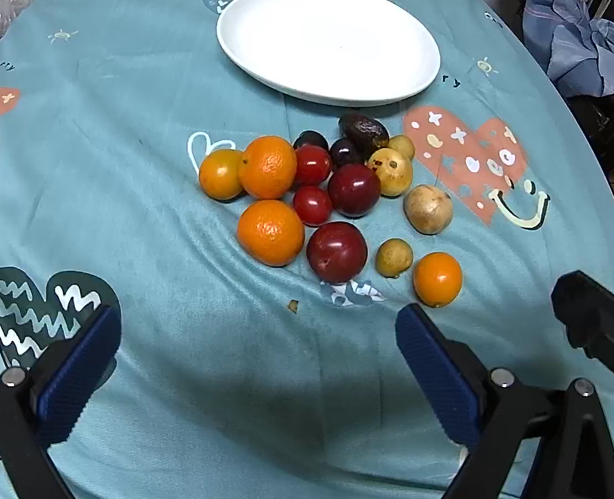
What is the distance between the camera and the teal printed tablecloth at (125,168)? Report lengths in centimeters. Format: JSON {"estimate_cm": 25.3}
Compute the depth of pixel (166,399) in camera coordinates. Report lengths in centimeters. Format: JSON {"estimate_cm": 19.4}
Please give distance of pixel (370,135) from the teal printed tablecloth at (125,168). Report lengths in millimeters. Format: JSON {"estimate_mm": 208}
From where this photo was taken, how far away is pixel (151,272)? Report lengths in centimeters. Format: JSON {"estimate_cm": 22.7}
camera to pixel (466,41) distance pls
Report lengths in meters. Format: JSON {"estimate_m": 0.387}
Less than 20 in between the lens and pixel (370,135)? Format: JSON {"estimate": true}
